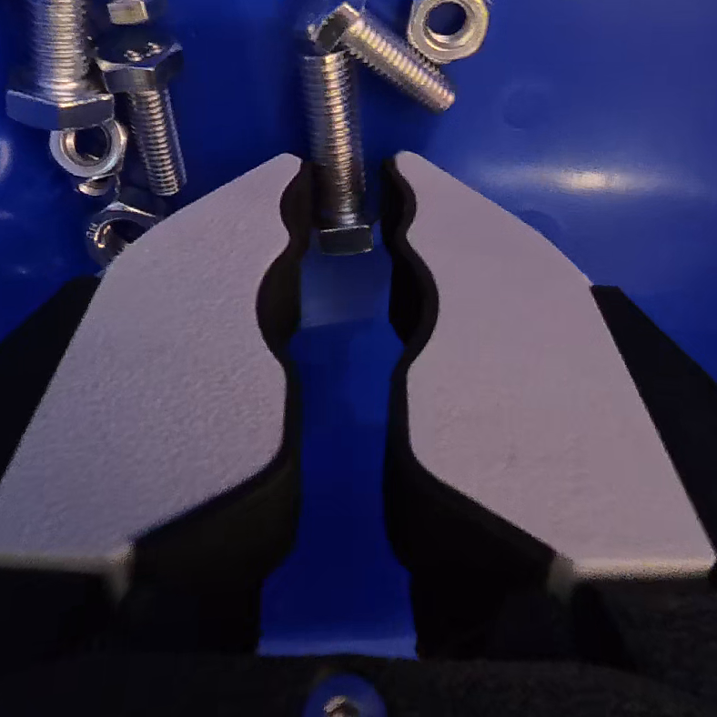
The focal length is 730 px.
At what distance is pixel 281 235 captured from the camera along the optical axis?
0.10 meters

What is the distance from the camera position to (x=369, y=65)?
0.12m

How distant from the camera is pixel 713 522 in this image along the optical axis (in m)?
0.07

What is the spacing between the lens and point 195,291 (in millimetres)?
93

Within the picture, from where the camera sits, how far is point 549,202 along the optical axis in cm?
14.9

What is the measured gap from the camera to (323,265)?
0.522 ft

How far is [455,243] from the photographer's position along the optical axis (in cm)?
10.2
